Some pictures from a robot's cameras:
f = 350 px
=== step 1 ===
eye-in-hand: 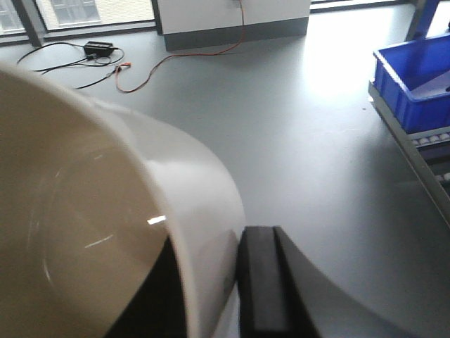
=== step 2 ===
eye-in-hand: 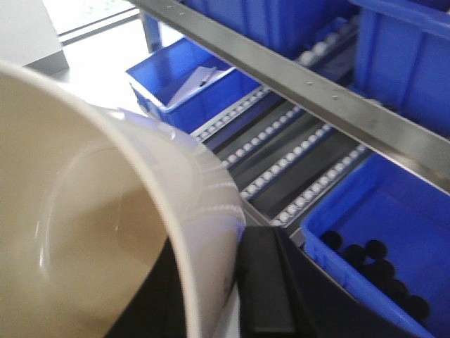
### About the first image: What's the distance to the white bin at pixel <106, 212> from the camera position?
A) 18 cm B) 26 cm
A)

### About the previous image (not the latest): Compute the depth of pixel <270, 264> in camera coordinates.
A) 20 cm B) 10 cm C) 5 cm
B)

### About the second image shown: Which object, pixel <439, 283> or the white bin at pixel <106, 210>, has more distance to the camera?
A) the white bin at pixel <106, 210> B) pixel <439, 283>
B)

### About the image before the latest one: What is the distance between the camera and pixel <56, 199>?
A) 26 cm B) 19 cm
B)

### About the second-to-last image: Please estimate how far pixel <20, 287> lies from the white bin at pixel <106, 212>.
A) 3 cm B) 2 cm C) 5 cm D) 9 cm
C)

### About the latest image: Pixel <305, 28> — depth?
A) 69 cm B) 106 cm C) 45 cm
A)

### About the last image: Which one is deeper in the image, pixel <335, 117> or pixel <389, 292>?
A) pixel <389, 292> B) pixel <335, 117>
A)

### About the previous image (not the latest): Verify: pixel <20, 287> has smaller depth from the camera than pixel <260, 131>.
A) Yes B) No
A)

